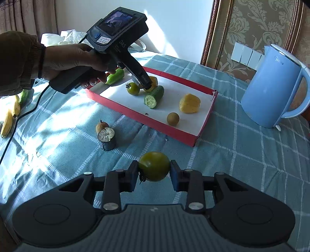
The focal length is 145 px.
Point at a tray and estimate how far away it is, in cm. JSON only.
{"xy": [174, 133], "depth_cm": 28.4}
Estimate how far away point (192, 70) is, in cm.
51.9
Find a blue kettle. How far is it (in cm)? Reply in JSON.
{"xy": [271, 87], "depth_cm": 28.0}
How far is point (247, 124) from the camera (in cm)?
34.7
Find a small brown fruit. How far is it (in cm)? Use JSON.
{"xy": [101, 126], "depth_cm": 28.1}
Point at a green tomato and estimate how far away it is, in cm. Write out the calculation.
Location: (154, 166)
Edges: (154, 151), (154, 181)
Size in pixels = 181 − 151 = 30 px
Actual size ≈ 2.9 cm
Distance from the camera = focal length × actual size ÷ size in pixels = 145 × 2.9 ÷ 30 = 14.0 cm
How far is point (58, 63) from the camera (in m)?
0.167
